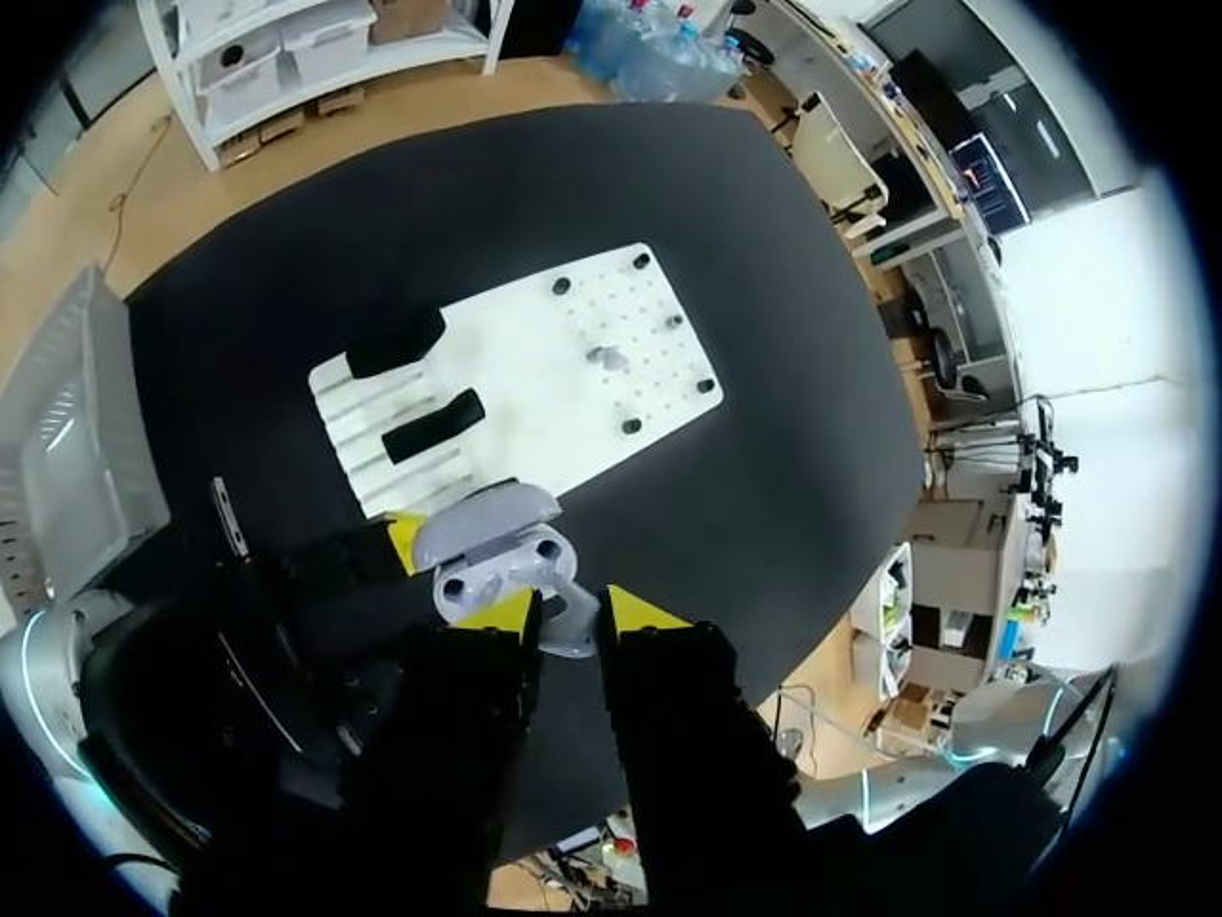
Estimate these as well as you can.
Q: For the white board, is its width over 10 inches?
A: no
Q: Tell me how far into the scene the white board sits, measured from the camera. Measure in inches. A rough figure will do. Tell me briefly.
A: Somewhere near 11 inches.
